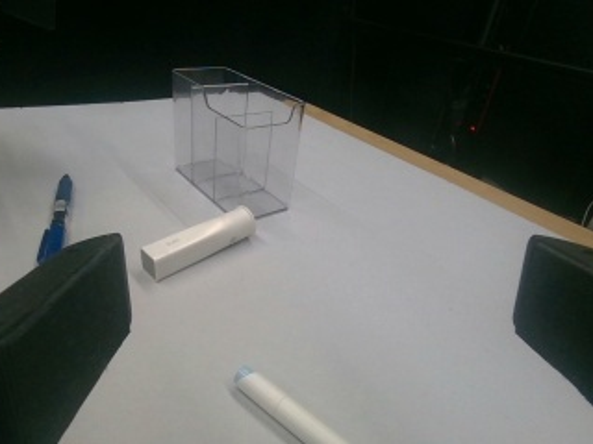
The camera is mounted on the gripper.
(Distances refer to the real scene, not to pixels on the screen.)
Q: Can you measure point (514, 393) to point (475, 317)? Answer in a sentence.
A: A string stretched from point (514, 393) to point (475, 317) would measure 0.061 metres.
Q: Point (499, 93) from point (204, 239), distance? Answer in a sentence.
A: In the real scene, point (499, 93) and point (204, 239) are separated by 1.991 metres, point to point.
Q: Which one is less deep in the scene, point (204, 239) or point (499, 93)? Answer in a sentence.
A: For point (204, 239) versus point (499, 93), closer to the camera is point (204, 239).
